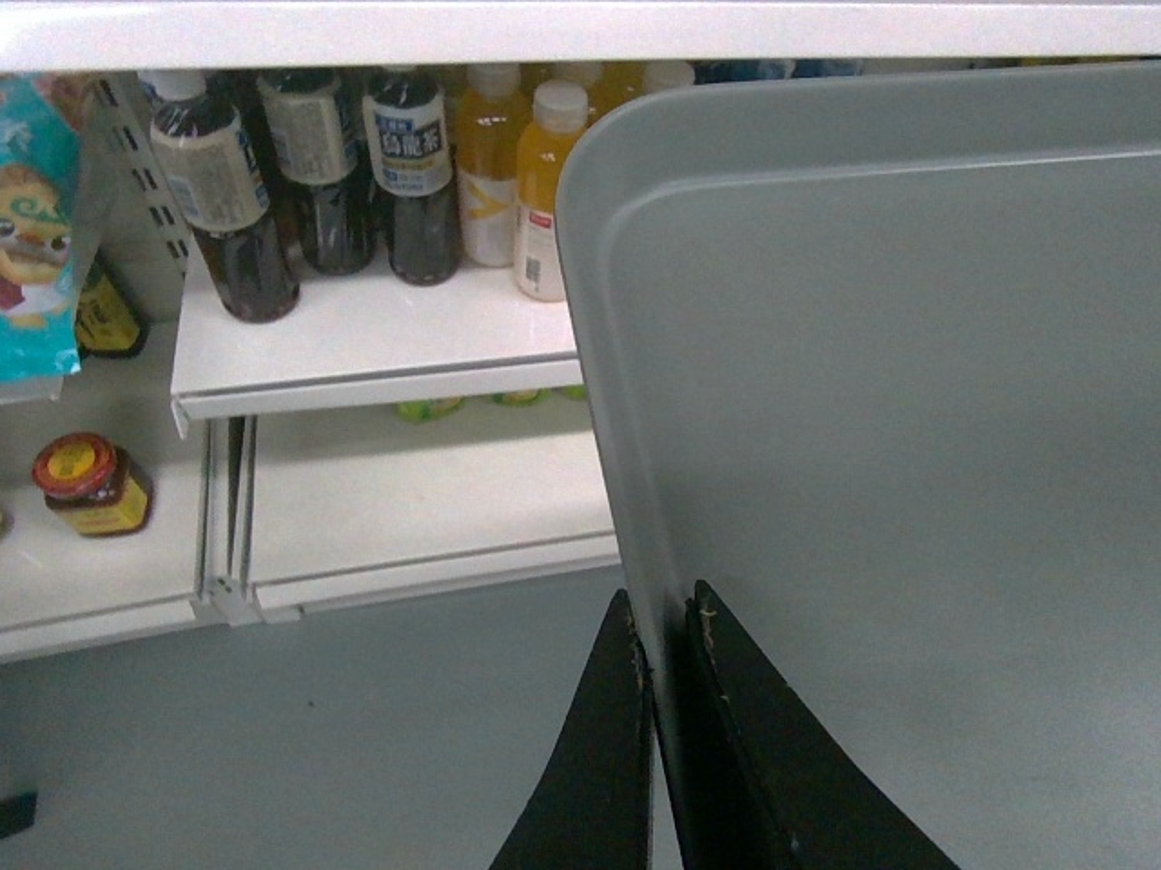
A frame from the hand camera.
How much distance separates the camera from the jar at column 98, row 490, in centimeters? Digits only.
71.6

